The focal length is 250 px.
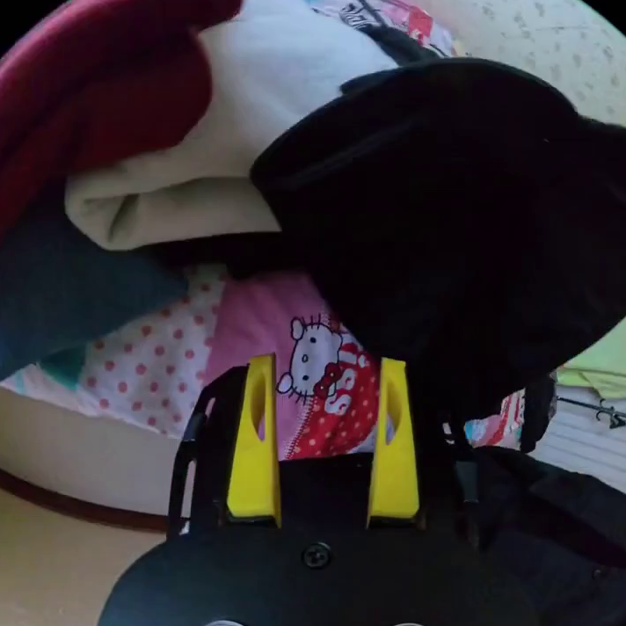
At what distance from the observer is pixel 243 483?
60mm

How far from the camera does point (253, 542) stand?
39 millimetres

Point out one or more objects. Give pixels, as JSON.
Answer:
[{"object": "pants", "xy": [483, 231]}]

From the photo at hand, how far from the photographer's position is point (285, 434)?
24.7 cm

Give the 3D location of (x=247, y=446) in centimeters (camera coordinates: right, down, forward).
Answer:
(-2.2, 4.2, 7.1)

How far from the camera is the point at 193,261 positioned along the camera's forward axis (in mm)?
209

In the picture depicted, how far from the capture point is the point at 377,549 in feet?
0.119

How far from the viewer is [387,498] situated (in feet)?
0.177

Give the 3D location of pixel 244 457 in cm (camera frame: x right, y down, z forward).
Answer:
(-2.3, 4.5, 6.8)

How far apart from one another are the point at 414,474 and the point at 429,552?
0.027 metres

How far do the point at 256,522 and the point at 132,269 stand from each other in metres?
0.178

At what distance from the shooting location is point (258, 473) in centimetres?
6.3

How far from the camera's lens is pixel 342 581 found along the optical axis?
0.098 ft

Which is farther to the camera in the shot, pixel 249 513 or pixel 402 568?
pixel 249 513

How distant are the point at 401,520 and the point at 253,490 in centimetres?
4.3
